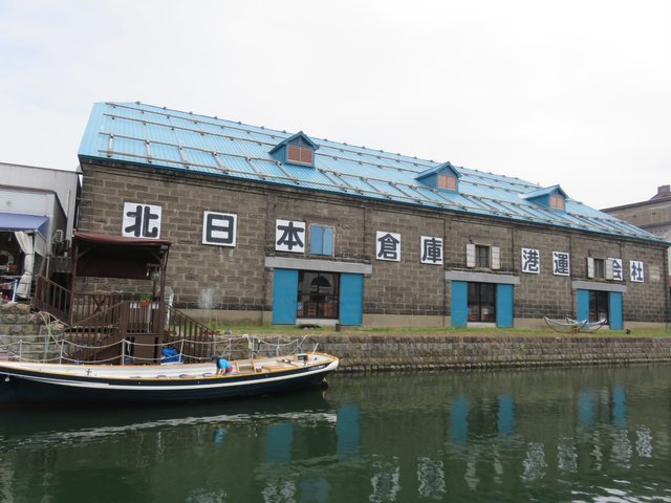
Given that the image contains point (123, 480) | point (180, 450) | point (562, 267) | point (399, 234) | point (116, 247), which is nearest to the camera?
point (123, 480)

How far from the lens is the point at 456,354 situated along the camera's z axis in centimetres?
2167

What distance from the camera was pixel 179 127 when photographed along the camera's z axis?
89.0 ft

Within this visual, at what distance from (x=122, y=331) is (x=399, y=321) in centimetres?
1467

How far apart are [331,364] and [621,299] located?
86.5 feet

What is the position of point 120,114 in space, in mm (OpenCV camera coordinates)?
(-11322, -7190, 26078)

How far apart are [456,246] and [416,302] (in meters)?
4.13

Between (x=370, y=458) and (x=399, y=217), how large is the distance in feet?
57.7

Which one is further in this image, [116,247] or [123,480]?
[116,247]

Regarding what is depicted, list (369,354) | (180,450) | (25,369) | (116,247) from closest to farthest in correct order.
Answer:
(180,450), (25,369), (116,247), (369,354)

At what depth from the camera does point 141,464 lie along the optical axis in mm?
8961

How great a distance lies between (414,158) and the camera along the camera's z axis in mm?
37719

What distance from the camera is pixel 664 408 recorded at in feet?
50.0

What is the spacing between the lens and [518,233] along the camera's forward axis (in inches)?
1170

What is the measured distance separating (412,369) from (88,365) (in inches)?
480

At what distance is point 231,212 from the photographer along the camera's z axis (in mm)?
22156

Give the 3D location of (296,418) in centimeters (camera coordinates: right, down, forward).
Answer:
(-101, 428, 1270)

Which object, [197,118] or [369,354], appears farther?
[197,118]

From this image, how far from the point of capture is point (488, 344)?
74.1ft

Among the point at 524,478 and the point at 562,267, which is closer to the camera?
the point at 524,478

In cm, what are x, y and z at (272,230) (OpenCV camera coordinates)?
(-292, -99, 2283)

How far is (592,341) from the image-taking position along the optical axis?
2580cm

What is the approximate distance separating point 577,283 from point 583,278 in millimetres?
804
